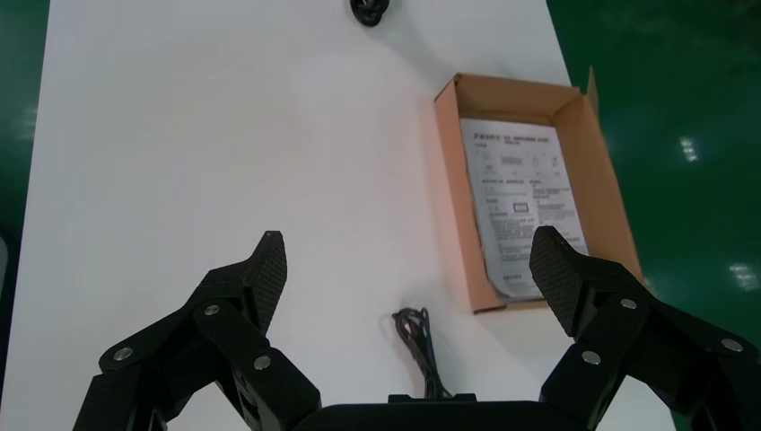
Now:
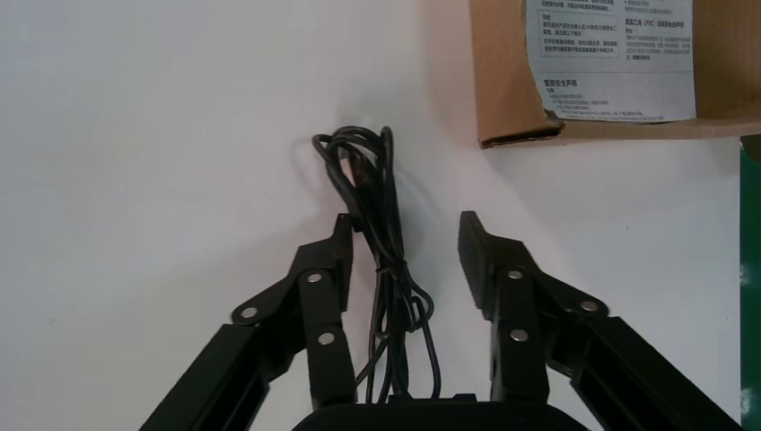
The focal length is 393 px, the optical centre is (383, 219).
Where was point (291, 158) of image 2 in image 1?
[378, 320]
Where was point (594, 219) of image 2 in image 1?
[546, 353]
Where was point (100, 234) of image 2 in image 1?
[295, 358]
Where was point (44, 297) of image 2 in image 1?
hidden
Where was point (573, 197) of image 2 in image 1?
[530, 339]
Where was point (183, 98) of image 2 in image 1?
[333, 293]
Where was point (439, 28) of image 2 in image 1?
[445, 253]
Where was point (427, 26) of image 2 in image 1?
[440, 253]
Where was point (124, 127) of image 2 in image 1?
[309, 307]
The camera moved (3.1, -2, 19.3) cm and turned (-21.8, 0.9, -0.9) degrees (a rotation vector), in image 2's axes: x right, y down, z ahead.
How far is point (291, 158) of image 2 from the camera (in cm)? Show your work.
Match in image 1: (378, 320)
Lens distortion: small
Without the rotation = (378, 320) rotated by (21.8, -0.9, 0.9) degrees = (372, 168)
Parallax in x = 372 - 291 = 81 px
Pixels from centre = 372 - 383 = -11 px
Depth = (focal length * move right - pixels from centre * move ahead) / parallax = (393 * 3.1 - (-11) * 19.3) / 81 = (1218.3 - (-212.3)) / 81 = 1430.6 / 81 = 17.7 cm
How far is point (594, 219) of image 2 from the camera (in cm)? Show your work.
Match in image 1: (546, 353)
Lens distortion: small
Without the rotation = (546, 353) rotated by (21.8, -0.9, 0.9) degrees = (529, 201)
Parallax in x = 529 - 594 = -65 px
Pixels from centre = 529 - 383 = 146 px
Depth = (focal length * move right - pixels from centre * move ahead) / parallax = (393 * 3.1 - 146 * 19.3) / (-65) = (1218.3 - 2817.8) / (-65) = -1599.5 / (-65) = 24.6 cm
